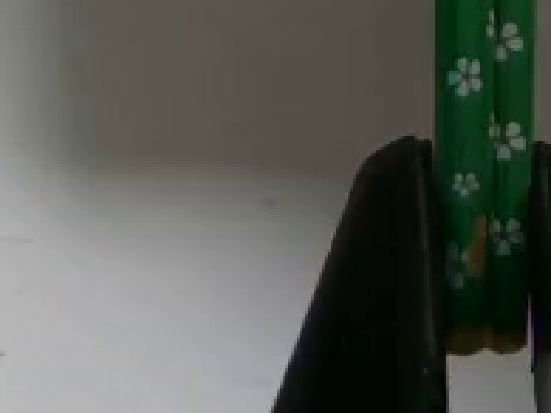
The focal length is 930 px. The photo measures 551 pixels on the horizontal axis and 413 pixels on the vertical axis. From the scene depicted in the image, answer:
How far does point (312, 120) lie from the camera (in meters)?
0.151

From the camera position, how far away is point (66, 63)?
0.153 m

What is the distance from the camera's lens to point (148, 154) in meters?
0.156

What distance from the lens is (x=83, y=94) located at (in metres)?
0.154

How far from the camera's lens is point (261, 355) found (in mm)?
163

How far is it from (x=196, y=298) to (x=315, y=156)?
0.032 meters

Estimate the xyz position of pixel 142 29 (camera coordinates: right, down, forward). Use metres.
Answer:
(-0.020, -0.028, 0.150)

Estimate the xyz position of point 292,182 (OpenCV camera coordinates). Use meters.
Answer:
(0.003, -0.004, 0.154)

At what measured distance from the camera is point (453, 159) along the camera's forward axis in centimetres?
11.7

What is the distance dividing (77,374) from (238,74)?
0.060m

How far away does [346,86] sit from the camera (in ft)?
0.488

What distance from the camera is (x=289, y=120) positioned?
15.2 cm

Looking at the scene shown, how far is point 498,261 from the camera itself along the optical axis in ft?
0.389

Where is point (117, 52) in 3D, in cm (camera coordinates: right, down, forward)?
(-2.4, -2.4, 15.2)
